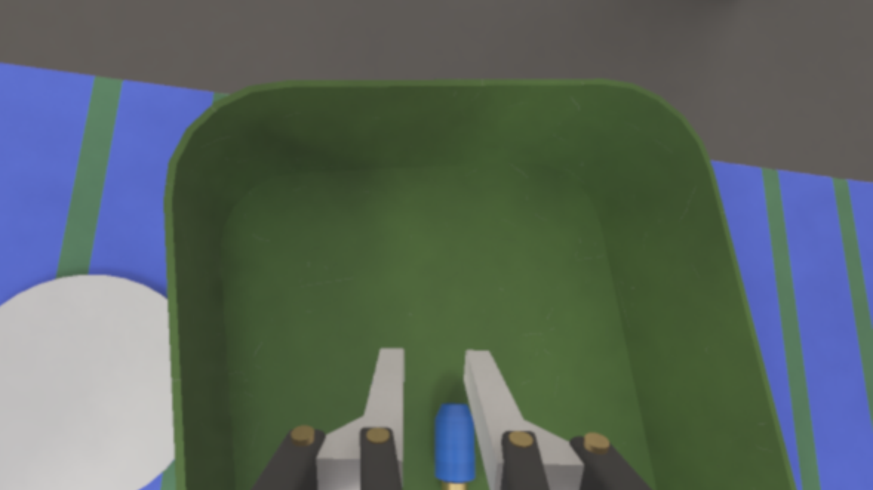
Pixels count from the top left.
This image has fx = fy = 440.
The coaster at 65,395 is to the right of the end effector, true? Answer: nope
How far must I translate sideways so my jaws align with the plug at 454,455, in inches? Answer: My estimate is 0.5 inches right.
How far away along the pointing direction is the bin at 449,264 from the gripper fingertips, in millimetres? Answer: Still 105 millimetres.
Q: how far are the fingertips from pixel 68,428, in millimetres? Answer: About 164 millimetres.
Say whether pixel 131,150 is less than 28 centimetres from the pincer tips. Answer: yep
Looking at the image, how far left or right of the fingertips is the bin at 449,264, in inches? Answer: Estimate: 0.6 inches right.
